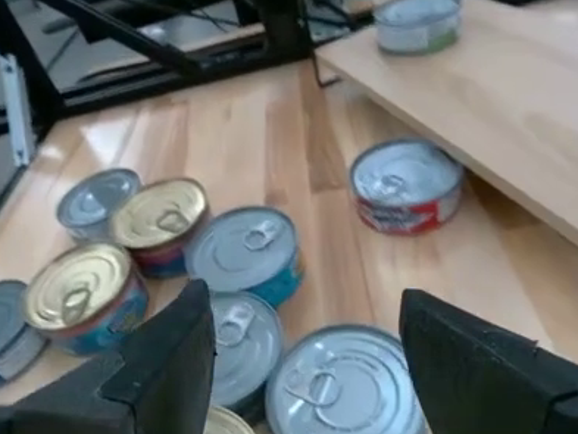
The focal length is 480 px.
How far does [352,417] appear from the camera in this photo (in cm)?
24.2

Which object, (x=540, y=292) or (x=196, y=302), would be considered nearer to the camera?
(x=196, y=302)

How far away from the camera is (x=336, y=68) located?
0.517 meters

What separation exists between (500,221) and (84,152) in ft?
1.592

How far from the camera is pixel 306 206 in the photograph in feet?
1.387

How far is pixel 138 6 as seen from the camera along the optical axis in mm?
833

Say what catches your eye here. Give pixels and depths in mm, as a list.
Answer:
- red-labelled tin (405, 186): 368 mm

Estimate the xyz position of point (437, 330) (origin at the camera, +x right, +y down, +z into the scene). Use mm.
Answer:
(27, 21, 88)

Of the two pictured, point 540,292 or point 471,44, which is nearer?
point 540,292

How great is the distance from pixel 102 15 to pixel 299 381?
55.5cm

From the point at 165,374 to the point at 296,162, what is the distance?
1.362 ft

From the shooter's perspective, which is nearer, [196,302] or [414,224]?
[196,302]

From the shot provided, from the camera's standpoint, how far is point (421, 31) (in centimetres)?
47.4

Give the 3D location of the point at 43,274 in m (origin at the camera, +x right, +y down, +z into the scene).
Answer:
(-0.194, 0.045, 0.366)

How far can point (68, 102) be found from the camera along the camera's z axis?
69.1 cm

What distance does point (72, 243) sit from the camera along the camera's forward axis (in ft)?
1.504

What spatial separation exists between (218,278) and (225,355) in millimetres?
64

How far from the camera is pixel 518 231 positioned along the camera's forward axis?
0.350m
